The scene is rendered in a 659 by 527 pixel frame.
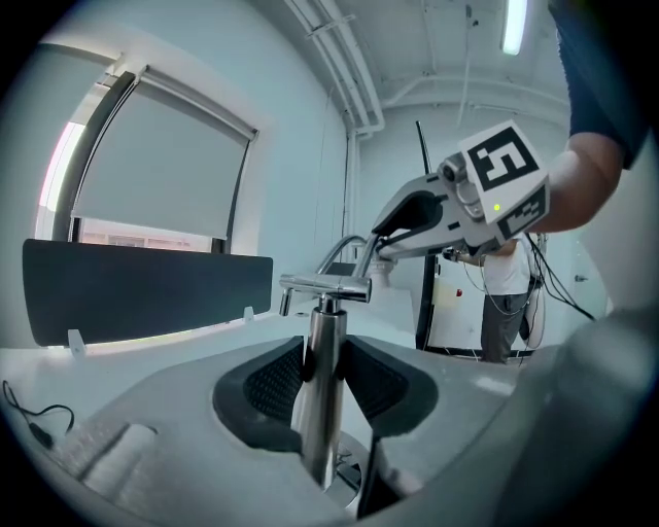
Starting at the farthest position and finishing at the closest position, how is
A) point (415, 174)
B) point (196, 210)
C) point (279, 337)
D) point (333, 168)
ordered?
point (415, 174) → point (333, 168) → point (196, 210) → point (279, 337)

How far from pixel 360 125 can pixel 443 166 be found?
85.82 inches

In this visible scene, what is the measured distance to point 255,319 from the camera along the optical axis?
578 mm

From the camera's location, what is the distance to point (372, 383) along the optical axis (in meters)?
0.075

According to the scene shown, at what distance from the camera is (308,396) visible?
96 millimetres

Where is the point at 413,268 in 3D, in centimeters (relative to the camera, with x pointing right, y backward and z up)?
(92.8, -156.3, -6.8)

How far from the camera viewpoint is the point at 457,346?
4.418 ft

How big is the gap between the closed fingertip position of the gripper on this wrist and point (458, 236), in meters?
0.146

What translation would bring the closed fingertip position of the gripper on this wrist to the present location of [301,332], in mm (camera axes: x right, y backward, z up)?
(-102, -403, -197)

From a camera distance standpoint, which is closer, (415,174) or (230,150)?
(230,150)

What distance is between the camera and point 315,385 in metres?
0.094

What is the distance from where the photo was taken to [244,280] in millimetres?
530

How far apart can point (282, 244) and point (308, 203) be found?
1.271 feet

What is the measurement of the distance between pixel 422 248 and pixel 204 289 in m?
0.552

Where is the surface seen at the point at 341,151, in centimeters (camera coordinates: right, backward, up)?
(14.6, -148.7, 120.5)

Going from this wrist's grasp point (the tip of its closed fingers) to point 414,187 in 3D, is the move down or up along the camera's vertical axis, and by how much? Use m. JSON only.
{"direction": "up", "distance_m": 0.149}

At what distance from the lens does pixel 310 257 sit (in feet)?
3.489

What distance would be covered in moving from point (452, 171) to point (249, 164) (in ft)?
3.135

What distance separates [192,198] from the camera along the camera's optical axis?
53.4cm

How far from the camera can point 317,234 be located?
114.4cm

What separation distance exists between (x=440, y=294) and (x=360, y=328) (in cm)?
34.0

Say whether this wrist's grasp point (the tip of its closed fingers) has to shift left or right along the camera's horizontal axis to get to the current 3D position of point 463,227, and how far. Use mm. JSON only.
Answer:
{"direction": "right", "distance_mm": 124}

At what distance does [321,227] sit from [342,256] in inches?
19.64

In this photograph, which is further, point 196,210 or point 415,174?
point 415,174

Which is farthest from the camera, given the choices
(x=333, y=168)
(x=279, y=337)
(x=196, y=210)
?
(x=333, y=168)

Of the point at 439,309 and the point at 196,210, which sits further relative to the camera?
the point at 439,309

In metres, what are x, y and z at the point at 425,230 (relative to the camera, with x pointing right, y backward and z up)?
(0.109, -0.156, 0.036)
